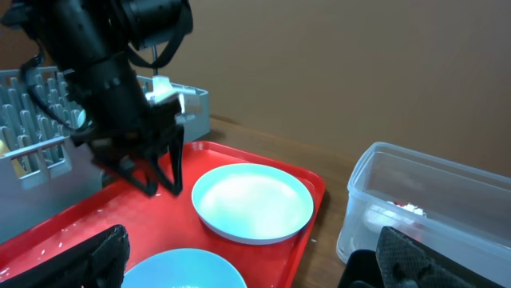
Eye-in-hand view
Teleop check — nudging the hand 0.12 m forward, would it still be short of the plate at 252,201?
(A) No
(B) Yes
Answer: B
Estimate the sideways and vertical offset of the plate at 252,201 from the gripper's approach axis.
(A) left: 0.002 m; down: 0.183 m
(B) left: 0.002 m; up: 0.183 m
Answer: A
